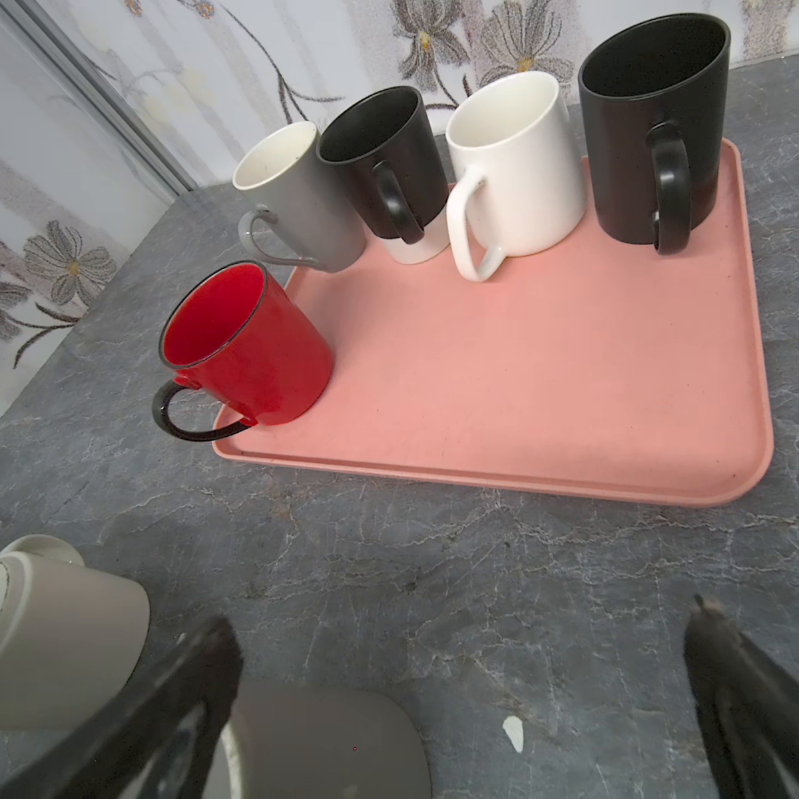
Input: Based on the photo, which is closer to the gripper's fingertips: the pink tray located at x=578, y=375 or the grey mug located at x=289, y=184?
Output: pink tray
Input: Compare the cream mug located at x=23, y=653 and the red mug located at x=240, y=345: which one is farther from the gripper's fingertips?
Output: cream mug
